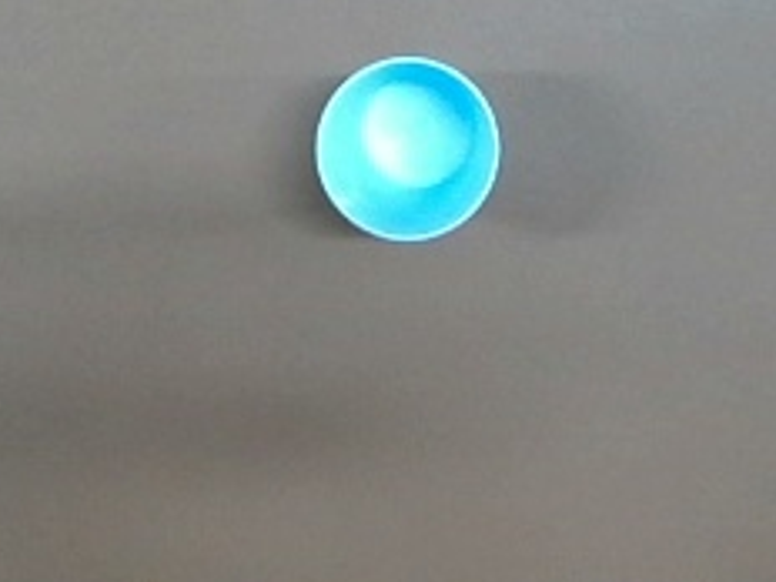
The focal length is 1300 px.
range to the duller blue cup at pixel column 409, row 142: 0.604 metres
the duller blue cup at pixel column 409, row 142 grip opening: 0.084 metres
